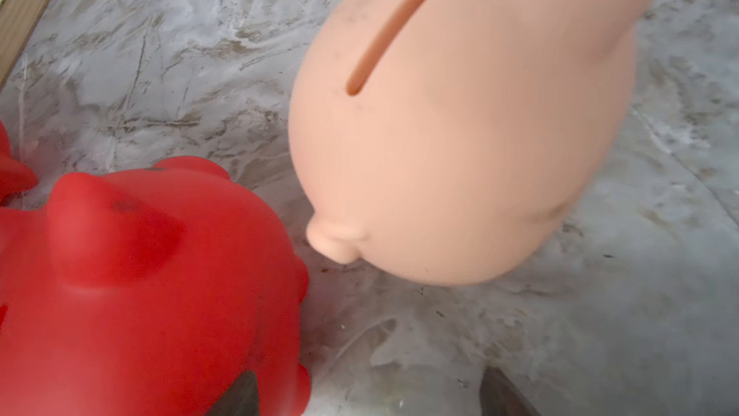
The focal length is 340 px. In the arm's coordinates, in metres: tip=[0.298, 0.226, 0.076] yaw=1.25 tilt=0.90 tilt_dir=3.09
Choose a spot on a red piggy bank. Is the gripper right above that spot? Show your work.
Red piggy bank: at (142, 285)
Spot straight below the gripper: (417, 374)
Gap right in the picture ≈ -0.055 m
Gap up in the picture ≈ 0.024 m
Picture right, in the arm's axes = (cos(yaw), sin(yaw)) = (cos(1.25), sin(1.25)) = (0.315, 0.949)
Picture up, in the arm's axes = (-sin(yaw), cos(yaw)) = (-0.949, 0.315)
Move = gap right × picture right + gap up × picture up = -0.055 × (0.315, 0.949) + 0.024 × (-0.949, 0.315) = (-0.040, -0.045) m
Target = tip + move = (0.298, 0.226) + (-0.040, -0.045) = (0.258, 0.181) m
Distance to move = √((-0.040)² + (-0.045)²) = 0.060 m
Lined up (within 0.02 m)? 0.060 ≥ 0.02, so no
